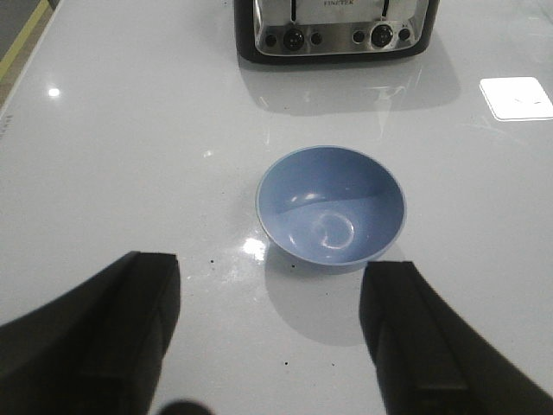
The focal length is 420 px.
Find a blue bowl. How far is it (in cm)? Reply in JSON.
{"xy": [331, 207], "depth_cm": 43.6}
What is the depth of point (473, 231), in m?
0.421
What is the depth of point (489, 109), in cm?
52.8
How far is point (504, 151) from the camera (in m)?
0.484
